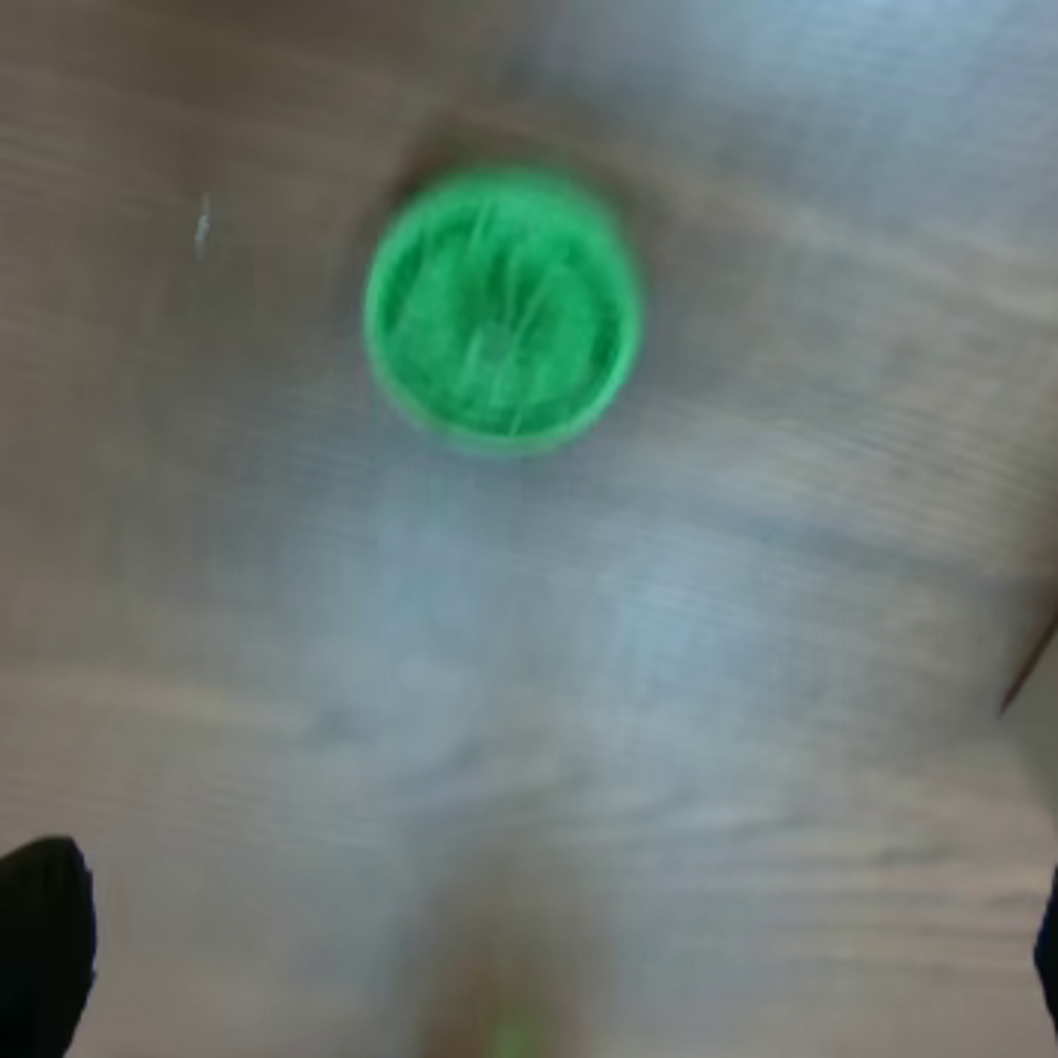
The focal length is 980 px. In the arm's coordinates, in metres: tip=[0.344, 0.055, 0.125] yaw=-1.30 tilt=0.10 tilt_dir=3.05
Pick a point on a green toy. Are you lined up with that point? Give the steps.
Green toy: at (505, 298)
Spot straight below the gripper: (589, 424)
Gap right in the image ≈ -0.016 m
Gap up in the image ≈ 0.024 m
Image right, in the arm's axes = (cos(yaw), sin(yaw)) = (cos(-1.30), sin(-1.30)) = (0.267, -0.964)
Image up, in the arm's axes = (-sin(yaw), cos(yaw)) = (0.964, 0.267)
Move = gap right · image right + gap up · image up = -0.016 · (0.267, -0.964) + 0.024 · (0.964, 0.267) = (0.019, 0.022) m
Target = tip + move = (0.344, 0.055) + (0.019, 0.022) = (0.363, 0.077) m
Distance to move = √(0.019² + 0.022²) = 0.029 m
Lined up (within 0.02 m)? 0.029 ≥ 0.02, so no
